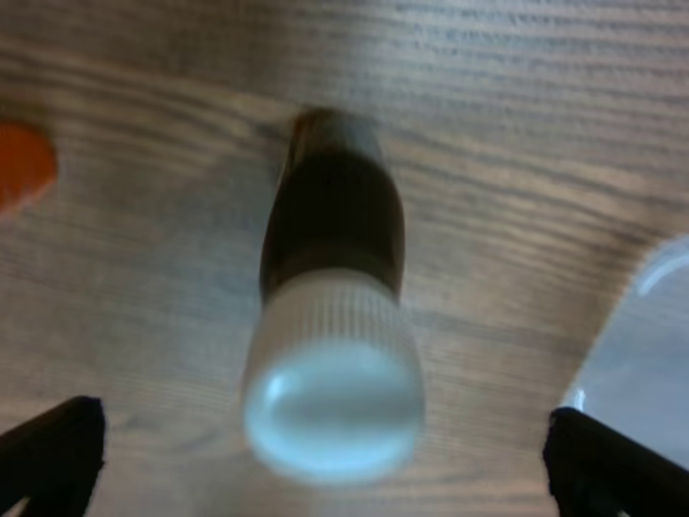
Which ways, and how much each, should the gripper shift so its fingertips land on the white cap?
Right 0.1 in, then up 1.0 in, then back 0.7 in
